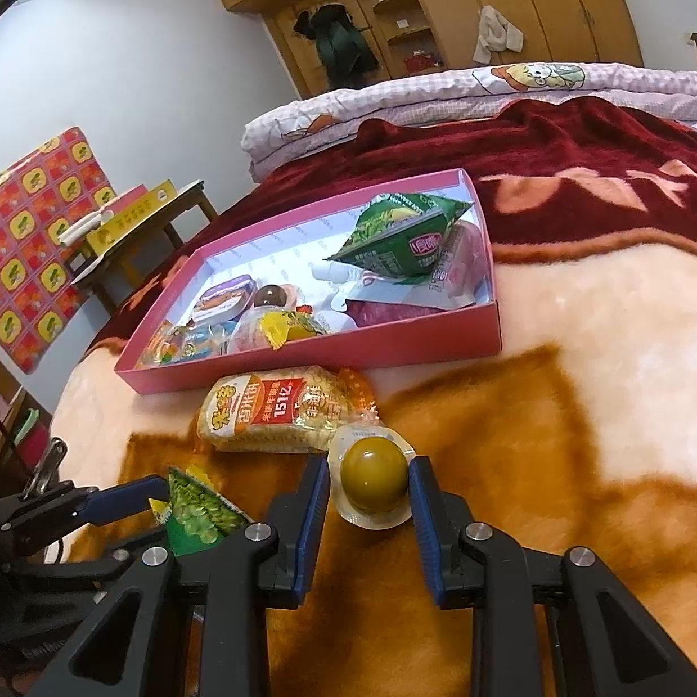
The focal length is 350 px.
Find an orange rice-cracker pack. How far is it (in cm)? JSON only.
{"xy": [280, 415], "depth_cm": 15.1}
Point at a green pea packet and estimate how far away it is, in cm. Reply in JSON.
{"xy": [199, 508], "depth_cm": 11.8}
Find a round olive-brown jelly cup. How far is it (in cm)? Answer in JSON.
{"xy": [372, 475], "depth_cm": 11.8}
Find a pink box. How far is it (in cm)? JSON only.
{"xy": [408, 338], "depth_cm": 15.1}
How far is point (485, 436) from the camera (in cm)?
13.5
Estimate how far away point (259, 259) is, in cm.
31.5
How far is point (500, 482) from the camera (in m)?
0.120
